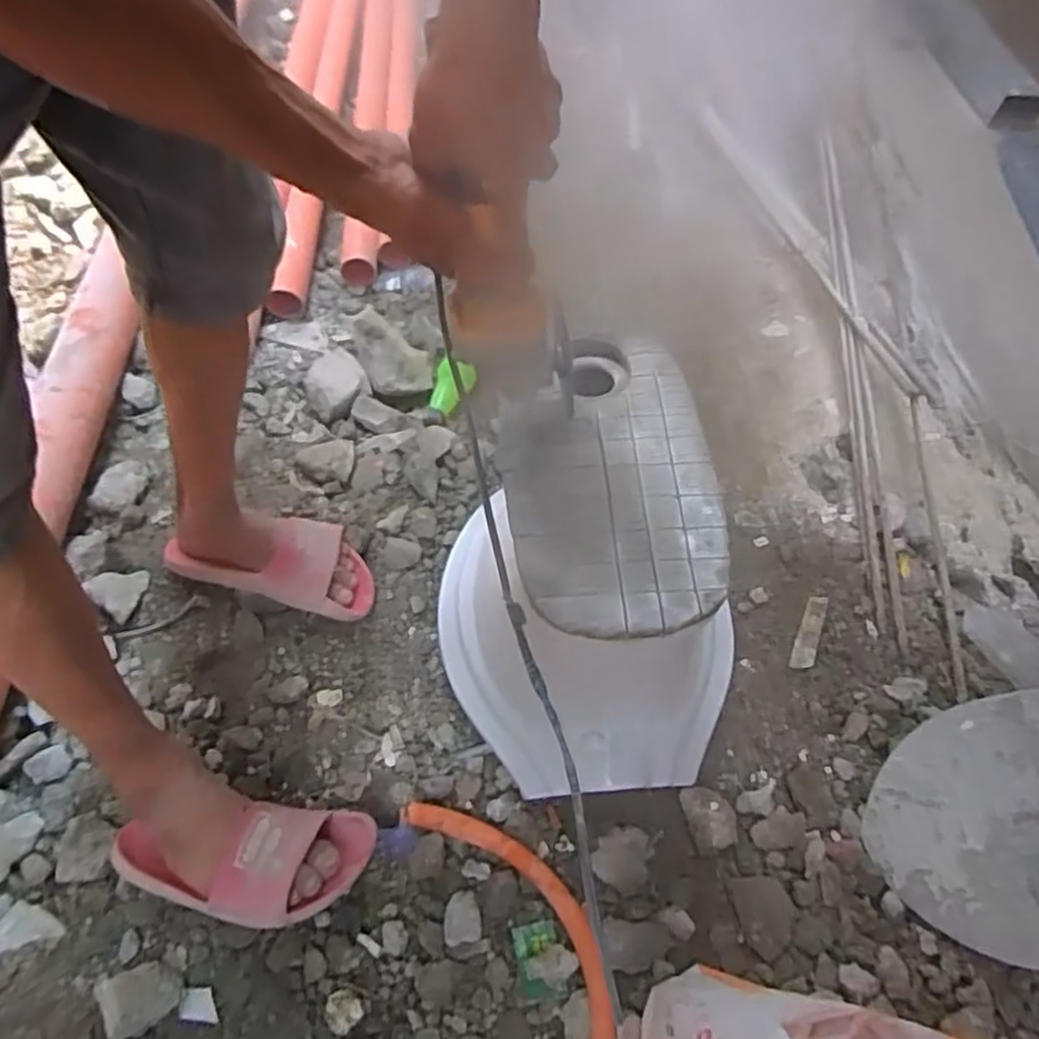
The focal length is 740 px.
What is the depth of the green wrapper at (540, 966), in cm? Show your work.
Opposite edges: (534, 921), (547, 999)
Actual size ≈ 7.3 cm
Apparent size = √((547 - 534)² + (999 - 921)²) = 79 px
Depth = focal length × actual size / apparent size = 740 × 7.3 / 79 = 68.4 cm
